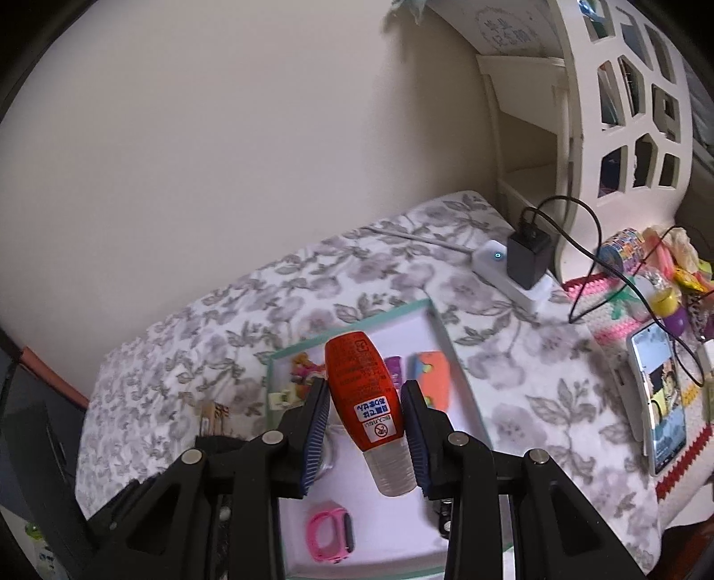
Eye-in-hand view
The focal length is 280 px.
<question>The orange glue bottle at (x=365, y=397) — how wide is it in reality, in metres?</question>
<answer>Probably around 0.025m.</answer>
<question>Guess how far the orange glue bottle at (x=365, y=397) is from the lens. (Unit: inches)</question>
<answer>It's roughly 4.3in from the lens.</answer>
